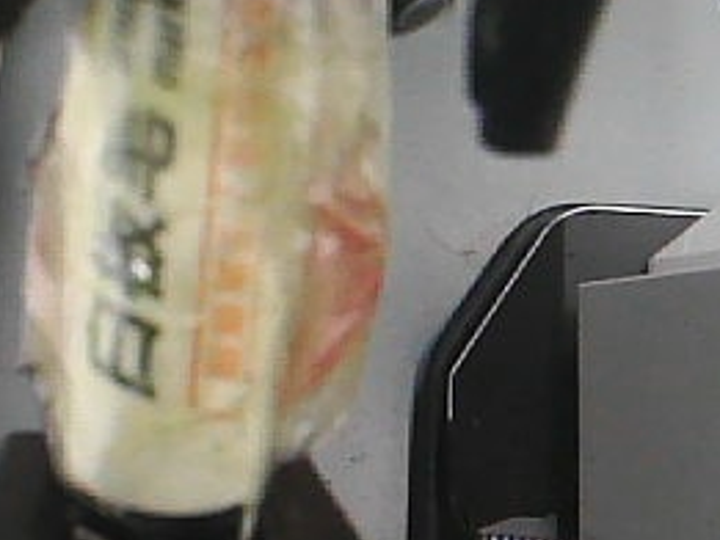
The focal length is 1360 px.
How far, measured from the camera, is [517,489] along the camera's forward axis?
0.896 meters

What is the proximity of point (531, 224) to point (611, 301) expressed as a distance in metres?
0.200

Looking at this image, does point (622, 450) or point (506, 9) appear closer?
point (506, 9)

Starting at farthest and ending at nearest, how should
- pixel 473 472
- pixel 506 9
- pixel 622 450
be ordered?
pixel 473 472, pixel 622 450, pixel 506 9

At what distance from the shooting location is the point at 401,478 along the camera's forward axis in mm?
1032

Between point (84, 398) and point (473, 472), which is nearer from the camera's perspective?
point (84, 398)

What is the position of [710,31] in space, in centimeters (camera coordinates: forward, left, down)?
(112.0, -27.3, -19.0)

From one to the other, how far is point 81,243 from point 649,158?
3.394ft

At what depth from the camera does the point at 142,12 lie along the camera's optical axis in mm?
86

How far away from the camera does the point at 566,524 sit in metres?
0.864

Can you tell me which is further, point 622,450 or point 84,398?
point 622,450

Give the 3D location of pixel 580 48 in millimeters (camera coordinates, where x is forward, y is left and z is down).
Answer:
(80, -12, -13)

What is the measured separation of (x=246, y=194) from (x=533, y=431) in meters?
0.831

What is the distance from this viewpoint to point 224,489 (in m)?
0.098

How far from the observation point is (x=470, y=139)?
3.591 ft

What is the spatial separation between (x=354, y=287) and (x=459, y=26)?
40.59 inches

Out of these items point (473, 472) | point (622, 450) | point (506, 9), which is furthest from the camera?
point (473, 472)

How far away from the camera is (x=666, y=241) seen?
3.154 ft

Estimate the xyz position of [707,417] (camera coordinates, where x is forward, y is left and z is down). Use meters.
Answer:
(0.705, -0.165, 0.070)

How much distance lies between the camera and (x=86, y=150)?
90 mm

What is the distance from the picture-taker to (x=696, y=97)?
1.107m

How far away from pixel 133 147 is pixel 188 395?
0.70 inches
